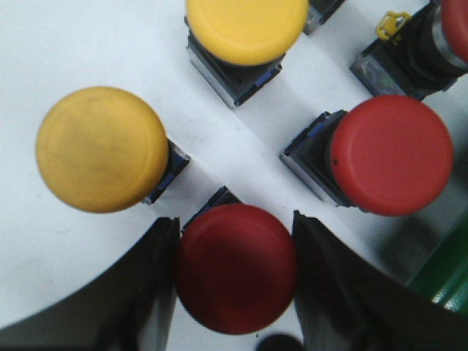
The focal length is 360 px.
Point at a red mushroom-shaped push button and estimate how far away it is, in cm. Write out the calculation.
Pixel: (236, 270)
Edges: (233, 334), (240, 204)
Size in the image = √((240 − 233)² + (334 − 204)²) = 130 px
True size ≈ 3.7 cm
Distance = focal length × true size ÷ size in the image = 360 × 3.7 ÷ 130 = 10.2 cm
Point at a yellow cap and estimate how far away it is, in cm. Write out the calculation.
Pixel: (103, 148)
Edges: (36, 149), (167, 149)
Size in the image = 167 − 36 = 131 px
True size ≈ 3.7 cm
Distance = focal length × true size ÷ size in the image = 360 × 3.7 ÷ 131 = 10.2 cm
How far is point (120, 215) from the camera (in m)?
0.179
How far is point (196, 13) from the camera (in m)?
0.110
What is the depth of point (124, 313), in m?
0.066
